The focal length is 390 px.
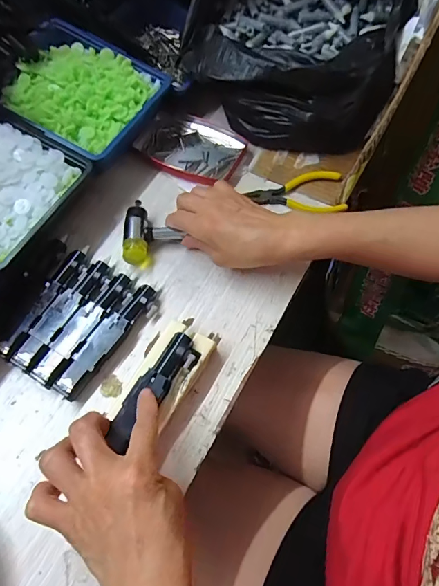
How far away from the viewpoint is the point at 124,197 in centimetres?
47.9

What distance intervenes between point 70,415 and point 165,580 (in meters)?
0.164

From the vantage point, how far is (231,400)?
340 mm

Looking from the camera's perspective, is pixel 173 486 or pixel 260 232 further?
pixel 260 232

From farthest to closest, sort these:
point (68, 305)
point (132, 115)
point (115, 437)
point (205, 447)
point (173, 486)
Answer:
point (132, 115), point (68, 305), point (205, 447), point (115, 437), point (173, 486)

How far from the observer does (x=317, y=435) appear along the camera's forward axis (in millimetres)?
450

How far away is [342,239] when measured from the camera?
0.336 meters

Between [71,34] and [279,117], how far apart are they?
260 mm

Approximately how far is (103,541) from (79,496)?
29mm

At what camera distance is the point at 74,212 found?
0.425 meters

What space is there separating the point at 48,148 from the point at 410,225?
0.347 m

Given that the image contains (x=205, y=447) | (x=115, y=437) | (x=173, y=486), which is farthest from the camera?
(x=205, y=447)

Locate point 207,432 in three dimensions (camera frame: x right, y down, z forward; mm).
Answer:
(-11, 116, 328)

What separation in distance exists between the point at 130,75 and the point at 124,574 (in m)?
0.455

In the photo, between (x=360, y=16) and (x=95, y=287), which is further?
(x=360, y=16)

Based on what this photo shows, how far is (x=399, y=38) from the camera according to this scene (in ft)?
1.347

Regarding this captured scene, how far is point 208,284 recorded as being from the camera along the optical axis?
15.35 inches

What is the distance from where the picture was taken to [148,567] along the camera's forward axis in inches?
8.54

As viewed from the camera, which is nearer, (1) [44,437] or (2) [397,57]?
(1) [44,437]

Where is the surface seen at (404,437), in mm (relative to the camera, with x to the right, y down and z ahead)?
(167, 130, 358)

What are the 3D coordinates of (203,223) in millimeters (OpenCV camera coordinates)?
(-15, -62, 353)

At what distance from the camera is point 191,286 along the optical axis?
15.23 inches

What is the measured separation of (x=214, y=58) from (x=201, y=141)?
0.089 meters
